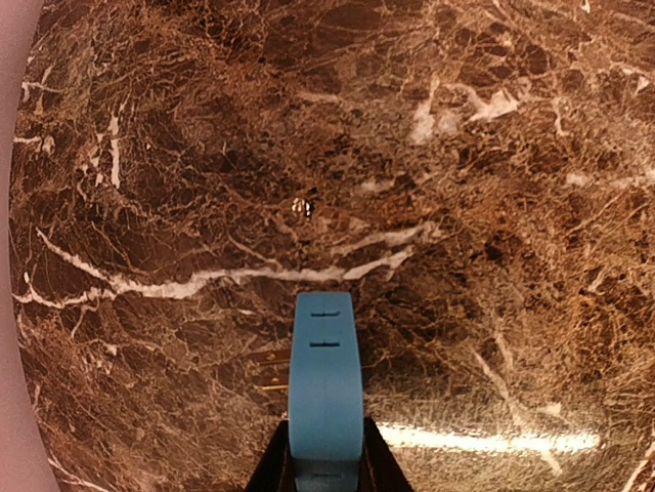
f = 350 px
Q1. Check which of the blue plug located at (x=325, y=384) and point (x=233, y=241) is farther from the camera.
Options: point (x=233, y=241) | the blue plug located at (x=325, y=384)
A1. point (x=233, y=241)

Q2. Pick the farther one: point (x=215, y=404) or point (x=357, y=450).
Options: point (x=357, y=450) | point (x=215, y=404)
A2. point (x=215, y=404)

Q3. 30 cm: is point (x=241, y=260) farther than that from the camera?
Options: Yes | No
A3. No

Q4. Depth reading at point (x=341, y=82)?
Options: 50 cm | 13 cm | 25 cm
A4. 13 cm

Q5. How much distance separates the camera from point (x=232, y=416)?
Options: 8 cm | 5 cm | 11 cm | 15 cm
A5. 15 cm

Q6. depth of point (x=166, y=365)
Options: 27 cm | 16 cm
A6. 16 cm

Q7. Between the blue plug located at (x=325, y=384) and point (x=232, y=416), what's the distance?
Options: 1 cm | 5 cm | 2 cm | 10 cm
A7. 10 cm

